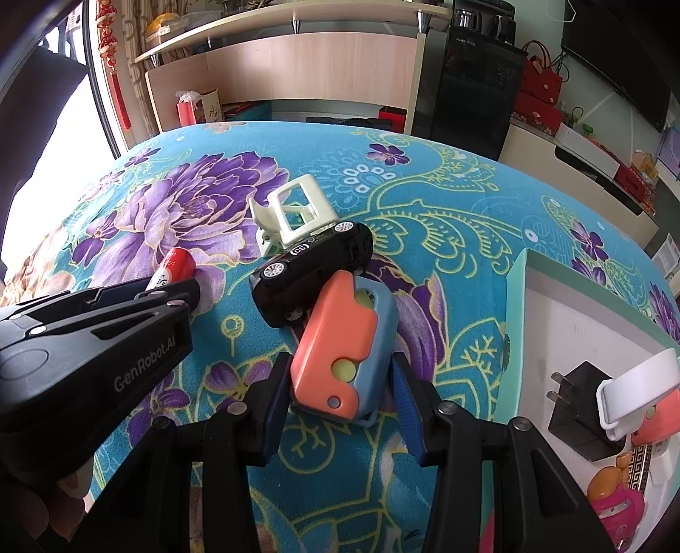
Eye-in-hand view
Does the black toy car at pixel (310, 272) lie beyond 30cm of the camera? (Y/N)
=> N
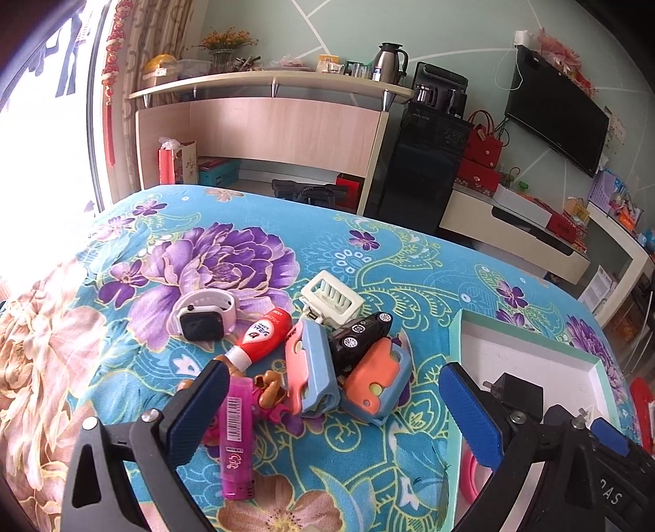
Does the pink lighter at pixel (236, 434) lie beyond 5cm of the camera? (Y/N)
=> Y
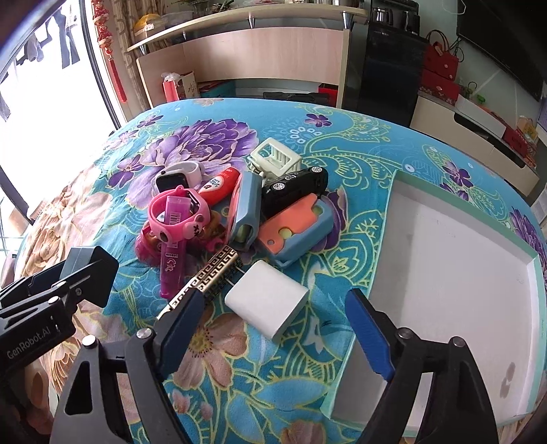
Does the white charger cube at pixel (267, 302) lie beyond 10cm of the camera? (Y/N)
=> Y
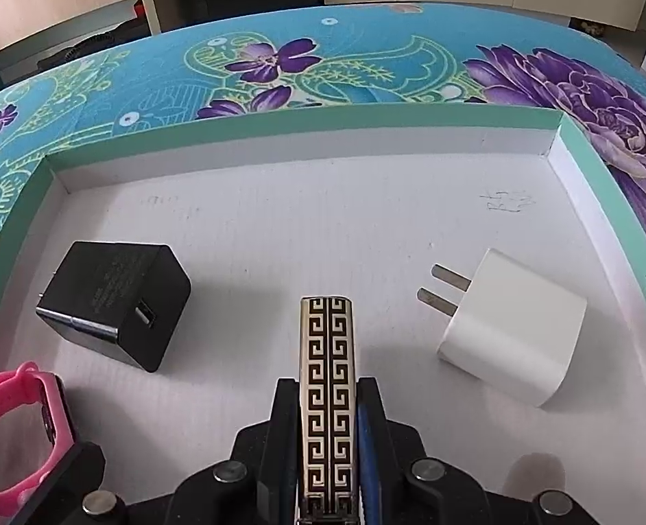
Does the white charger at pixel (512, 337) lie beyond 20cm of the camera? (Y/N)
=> N
